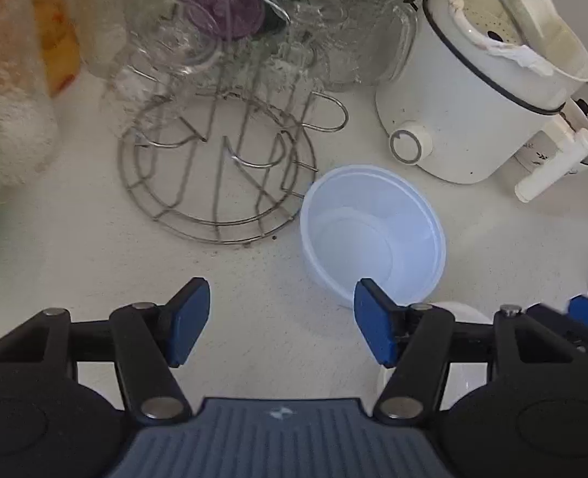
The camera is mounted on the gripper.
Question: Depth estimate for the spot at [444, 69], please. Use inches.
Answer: around 12.0 in

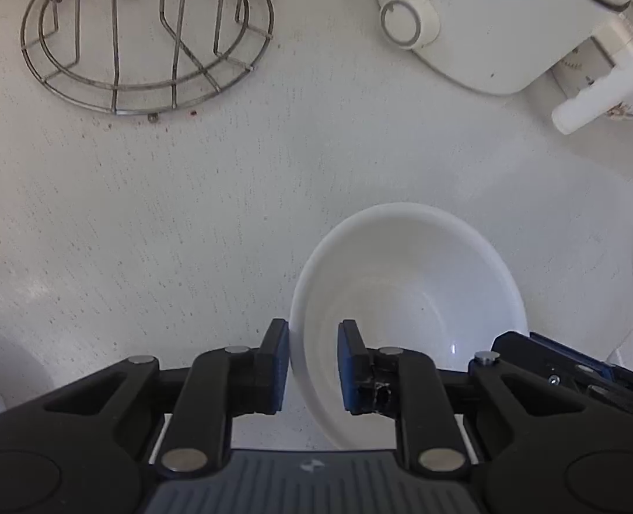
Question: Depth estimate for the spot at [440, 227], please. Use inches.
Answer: around 7.7 in

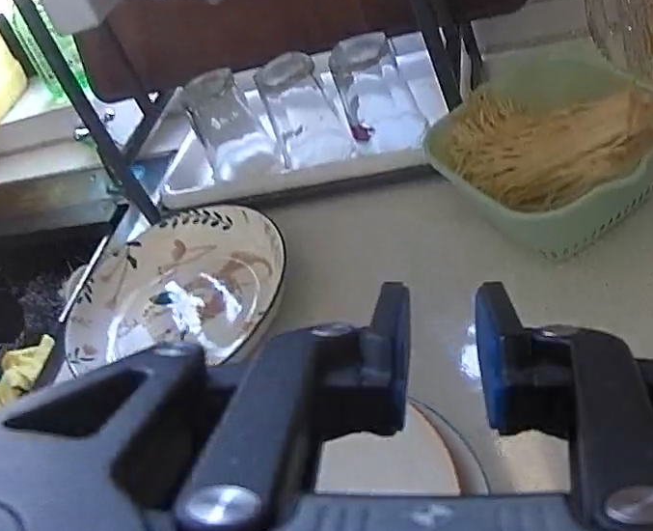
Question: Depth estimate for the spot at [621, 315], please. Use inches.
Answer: around 15.0 in

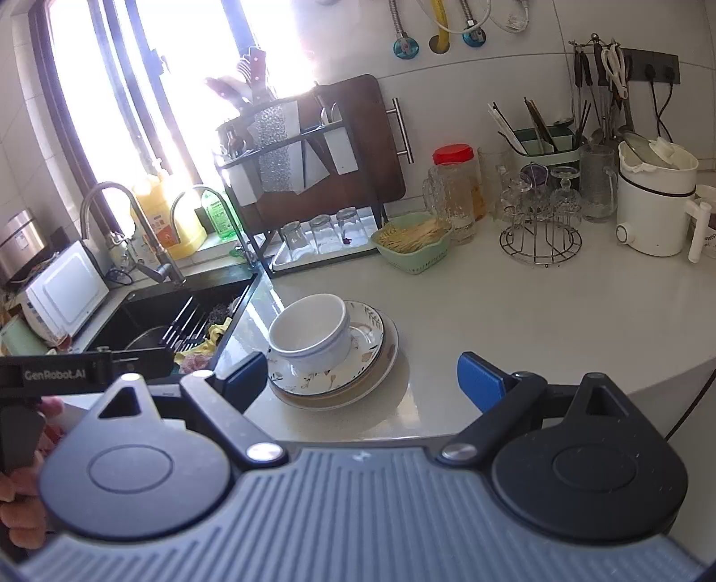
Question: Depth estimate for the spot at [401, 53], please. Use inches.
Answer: around 23.9 in

